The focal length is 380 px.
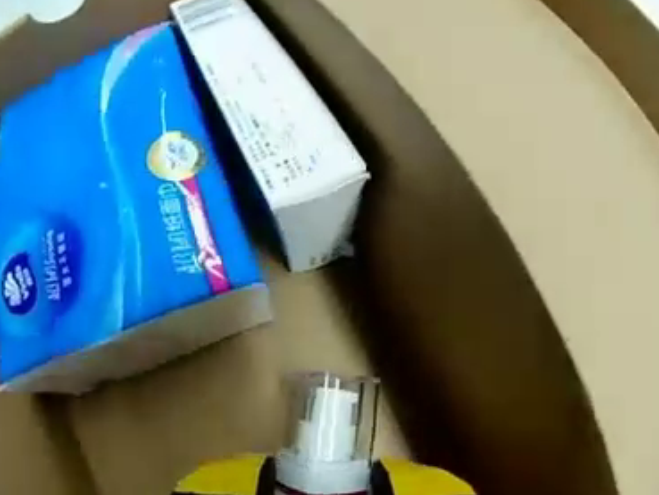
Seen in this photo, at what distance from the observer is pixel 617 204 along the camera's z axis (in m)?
0.083

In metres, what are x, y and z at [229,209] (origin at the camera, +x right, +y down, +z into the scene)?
(-0.029, -0.011, 0.106)

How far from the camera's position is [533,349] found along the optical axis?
0.066 meters

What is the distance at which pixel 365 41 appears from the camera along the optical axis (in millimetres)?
82

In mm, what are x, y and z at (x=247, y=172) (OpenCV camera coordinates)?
(-24, -22, 107)

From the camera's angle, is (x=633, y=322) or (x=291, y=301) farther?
(x=291, y=301)

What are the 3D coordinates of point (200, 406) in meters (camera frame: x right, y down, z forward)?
(-0.051, 0.062, 0.132)

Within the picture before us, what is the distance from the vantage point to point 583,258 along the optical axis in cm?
6.9

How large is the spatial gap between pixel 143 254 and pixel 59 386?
71 millimetres

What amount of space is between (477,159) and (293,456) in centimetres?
9.6

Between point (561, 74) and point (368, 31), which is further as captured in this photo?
point (561, 74)

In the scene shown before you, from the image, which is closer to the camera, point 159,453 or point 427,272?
point 427,272

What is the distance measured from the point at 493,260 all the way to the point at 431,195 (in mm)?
21

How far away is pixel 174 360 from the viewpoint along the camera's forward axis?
0.138 meters

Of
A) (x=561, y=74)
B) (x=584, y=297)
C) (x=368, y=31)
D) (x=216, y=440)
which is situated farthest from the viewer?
(x=216, y=440)

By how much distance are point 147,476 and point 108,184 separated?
0.114 m

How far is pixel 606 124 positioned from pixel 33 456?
23.9 cm

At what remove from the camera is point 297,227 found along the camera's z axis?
0.358 ft

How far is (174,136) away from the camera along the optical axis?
110mm

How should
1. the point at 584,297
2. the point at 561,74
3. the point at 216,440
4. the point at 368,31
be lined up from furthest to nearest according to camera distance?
1. the point at 216,440
2. the point at 561,74
3. the point at 368,31
4. the point at 584,297

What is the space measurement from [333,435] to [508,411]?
2.04 inches

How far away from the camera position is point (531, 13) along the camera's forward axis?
0.132m

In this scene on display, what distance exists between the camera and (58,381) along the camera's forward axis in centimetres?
10.1
